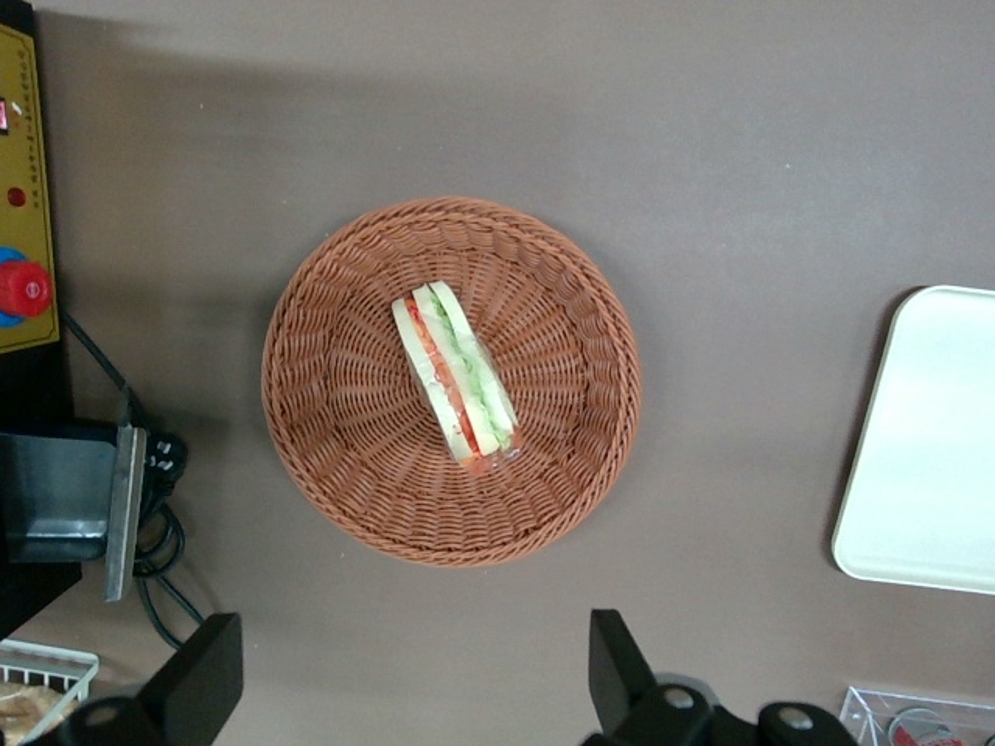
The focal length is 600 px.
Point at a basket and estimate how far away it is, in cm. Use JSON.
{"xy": [335, 468], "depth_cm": 50.9}
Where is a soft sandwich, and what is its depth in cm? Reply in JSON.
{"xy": [454, 370], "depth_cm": 42.8}
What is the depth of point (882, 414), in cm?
51.1
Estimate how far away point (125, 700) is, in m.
0.103
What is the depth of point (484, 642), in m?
0.578
